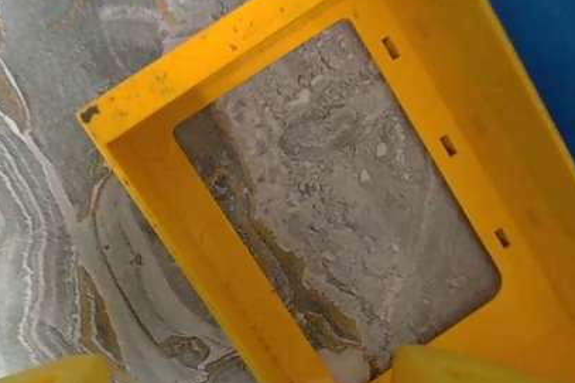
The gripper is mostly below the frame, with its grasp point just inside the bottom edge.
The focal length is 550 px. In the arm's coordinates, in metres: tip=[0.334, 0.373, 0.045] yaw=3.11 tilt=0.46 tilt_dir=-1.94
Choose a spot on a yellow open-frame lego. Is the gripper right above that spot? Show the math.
Yellow open-frame lego: at (259, 252)
Going straight down, the gripper lands at: (233, 335)
Gap right in the image: about 0.006 m
Gap up in the image: about 0.017 m
Image right, in the arm's axes = (cos(yaw), sin(yaw)) = (cos(3.11), sin(3.11)) = (-1.000, 0.032)
Image up, in the arm's axes = (-sin(yaw), cos(yaw)) = (-0.032, -1.000)
Move = gap right * image right + gap up * image up = 0.006 * (-1.000, 0.032) + 0.017 * (-0.032, -1.000) = (-0.007, -0.017) m
Target = tip + move = (0.334, 0.373) + (-0.007, -0.017) = (0.327, 0.356) m
Distance to move = sqrt((-0.007)^2 + (-0.017)^2) = 0.018 m
Lined up (within 0.02 m)? 0.018 < 0.02, so yes
